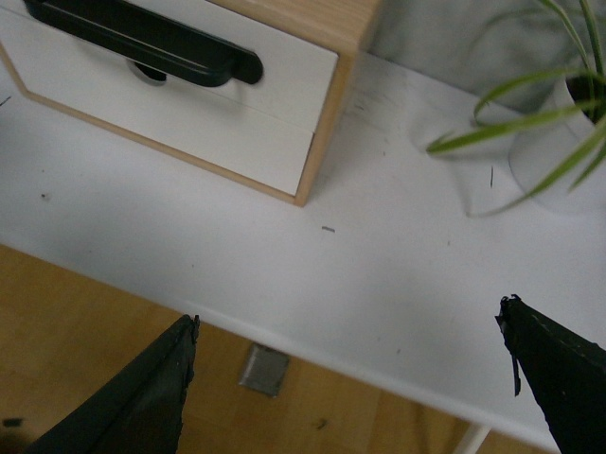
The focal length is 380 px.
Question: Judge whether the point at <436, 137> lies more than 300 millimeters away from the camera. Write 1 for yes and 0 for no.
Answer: 1

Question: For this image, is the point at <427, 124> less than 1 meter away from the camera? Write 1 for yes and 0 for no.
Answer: 1

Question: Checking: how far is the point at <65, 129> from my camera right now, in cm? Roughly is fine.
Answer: From the viewpoint of this photo, the point at <65, 129> is 43 centimeters away.

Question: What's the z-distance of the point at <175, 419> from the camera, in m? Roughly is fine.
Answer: Seen from the camera, the point at <175, 419> lies at a depth of 0.09 meters.

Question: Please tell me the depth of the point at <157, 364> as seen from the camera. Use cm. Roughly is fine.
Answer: The camera is separated from the point at <157, 364> by 8 centimeters.

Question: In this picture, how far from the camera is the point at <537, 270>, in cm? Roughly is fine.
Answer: The point at <537, 270> appears at a camera distance of 46 centimeters.

